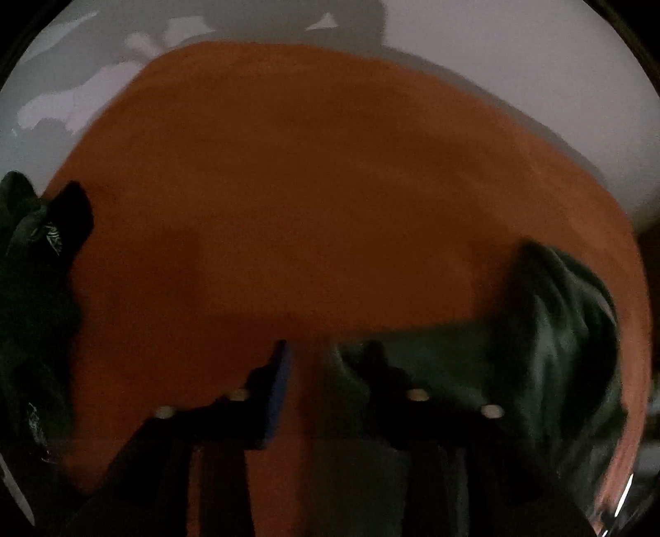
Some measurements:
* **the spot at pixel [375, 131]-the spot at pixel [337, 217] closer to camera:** the spot at pixel [337, 217]
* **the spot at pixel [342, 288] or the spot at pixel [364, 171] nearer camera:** the spot at pixel [342, 288]
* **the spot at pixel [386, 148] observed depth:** 21.7 centimetres
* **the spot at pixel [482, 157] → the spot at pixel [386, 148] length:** 12.6 centimetres
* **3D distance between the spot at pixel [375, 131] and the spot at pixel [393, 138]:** 2.0 centimetres
